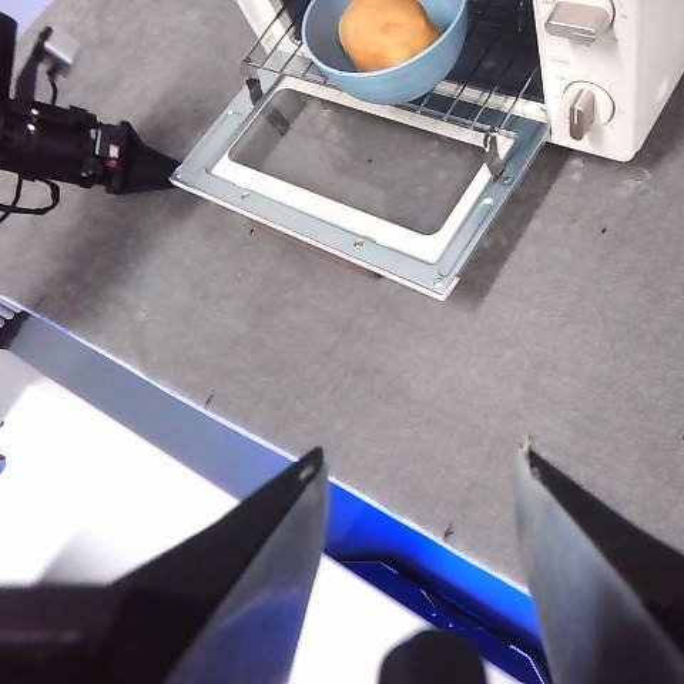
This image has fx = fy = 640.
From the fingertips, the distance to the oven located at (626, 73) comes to 34.9 centimetres.
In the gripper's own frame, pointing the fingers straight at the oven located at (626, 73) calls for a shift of 12.7 centimetres right and 8.2 centimetres up.
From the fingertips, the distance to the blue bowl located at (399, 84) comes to 35.8 centimetres.
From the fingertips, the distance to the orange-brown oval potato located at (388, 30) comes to 38.0 centimetres.
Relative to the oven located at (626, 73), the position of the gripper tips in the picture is lower.
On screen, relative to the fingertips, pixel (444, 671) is lower.
